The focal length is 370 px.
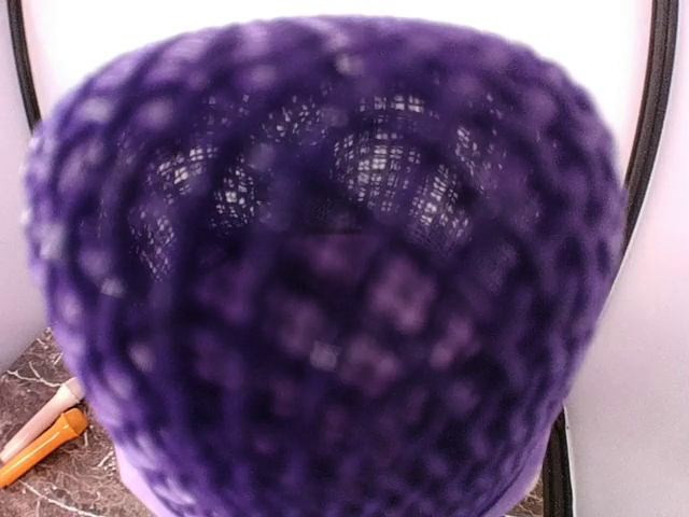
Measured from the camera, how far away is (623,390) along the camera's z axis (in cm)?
39.0

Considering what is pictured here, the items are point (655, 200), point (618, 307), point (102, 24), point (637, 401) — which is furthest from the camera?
point (102, 24)

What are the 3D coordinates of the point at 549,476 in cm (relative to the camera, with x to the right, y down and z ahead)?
(33.3, 33.6, 43.6)

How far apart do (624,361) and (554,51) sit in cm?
44.0

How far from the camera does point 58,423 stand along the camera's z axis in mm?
471

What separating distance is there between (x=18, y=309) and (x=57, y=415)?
1.192 ft

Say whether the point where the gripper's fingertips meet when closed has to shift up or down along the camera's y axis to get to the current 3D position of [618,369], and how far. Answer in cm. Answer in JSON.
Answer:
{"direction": "down", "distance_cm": 11.2}

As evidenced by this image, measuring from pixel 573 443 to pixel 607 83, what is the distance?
57.5 centimetres

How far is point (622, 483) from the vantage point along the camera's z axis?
316mm

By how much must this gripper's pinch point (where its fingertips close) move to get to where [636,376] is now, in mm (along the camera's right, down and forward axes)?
(409, 106, 272)

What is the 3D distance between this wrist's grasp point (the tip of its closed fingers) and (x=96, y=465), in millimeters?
611

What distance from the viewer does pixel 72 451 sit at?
0.47 metres

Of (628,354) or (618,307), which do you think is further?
(618,307)

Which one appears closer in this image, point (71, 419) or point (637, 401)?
point (637, 401)

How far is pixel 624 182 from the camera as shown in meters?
0.42

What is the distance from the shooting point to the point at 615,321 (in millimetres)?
461

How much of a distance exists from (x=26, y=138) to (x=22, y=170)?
0.08 metres

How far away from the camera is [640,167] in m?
0.38

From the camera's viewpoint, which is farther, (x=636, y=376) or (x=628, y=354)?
(x=628, y=354)

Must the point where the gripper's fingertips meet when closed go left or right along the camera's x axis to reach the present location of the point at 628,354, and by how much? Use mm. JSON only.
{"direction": "right", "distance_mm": 421}

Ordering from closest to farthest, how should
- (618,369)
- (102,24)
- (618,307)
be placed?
(618,369)
(618,307)
(102,24)

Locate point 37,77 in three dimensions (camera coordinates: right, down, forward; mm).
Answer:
(-703, -430, 599)

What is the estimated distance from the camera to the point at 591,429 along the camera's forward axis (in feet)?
1.48

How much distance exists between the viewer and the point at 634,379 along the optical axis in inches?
14.50

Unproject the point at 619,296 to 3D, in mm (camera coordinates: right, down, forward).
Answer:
(447, 58, 458)

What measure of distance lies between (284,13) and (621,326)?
2.217 ft

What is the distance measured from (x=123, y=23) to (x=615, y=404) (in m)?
1.02
